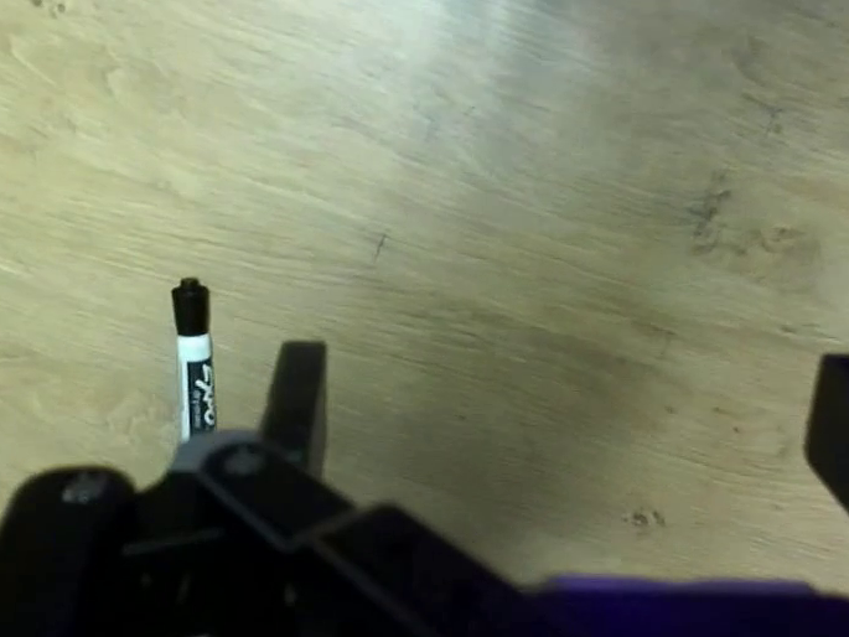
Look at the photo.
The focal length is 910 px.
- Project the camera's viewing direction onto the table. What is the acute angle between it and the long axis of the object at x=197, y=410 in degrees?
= 4
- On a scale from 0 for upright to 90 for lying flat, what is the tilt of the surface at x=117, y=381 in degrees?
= 90
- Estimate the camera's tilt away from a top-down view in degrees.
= 15
